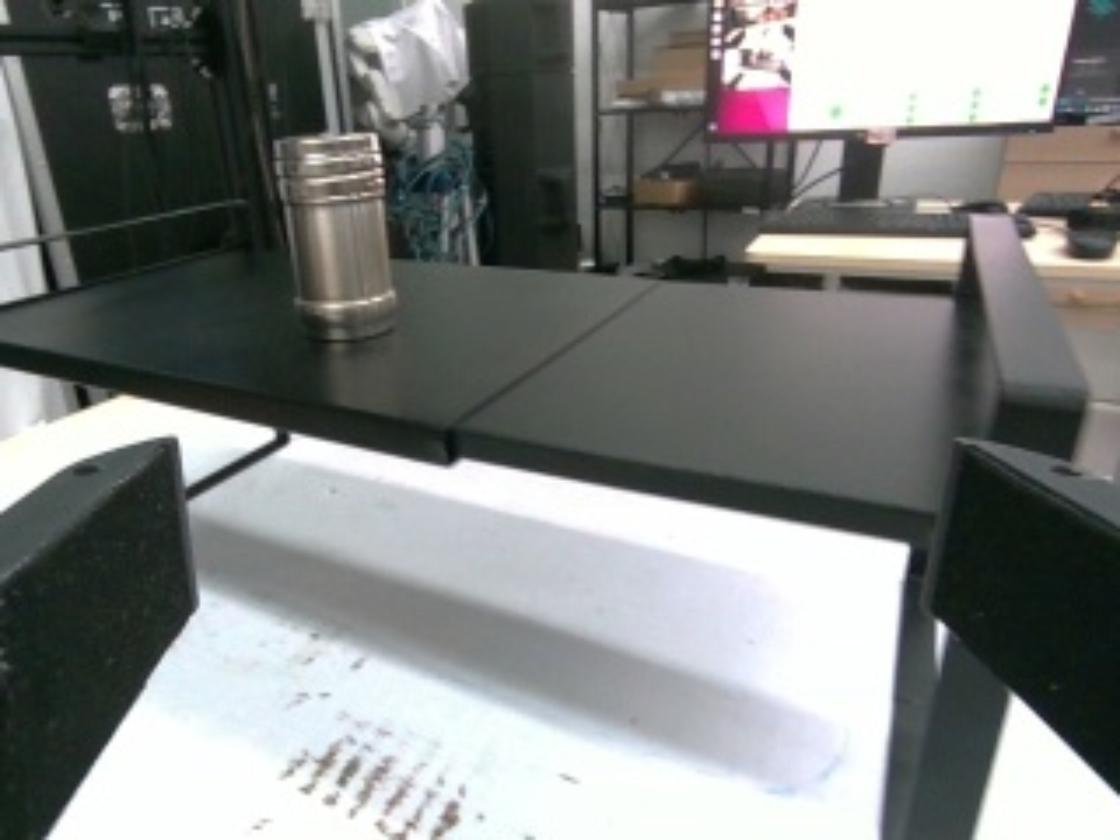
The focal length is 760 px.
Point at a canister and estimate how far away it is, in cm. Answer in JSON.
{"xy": [334, 236], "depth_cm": 29.5}
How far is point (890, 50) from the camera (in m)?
1.371
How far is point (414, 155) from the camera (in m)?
2.521
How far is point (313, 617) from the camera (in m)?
0.381
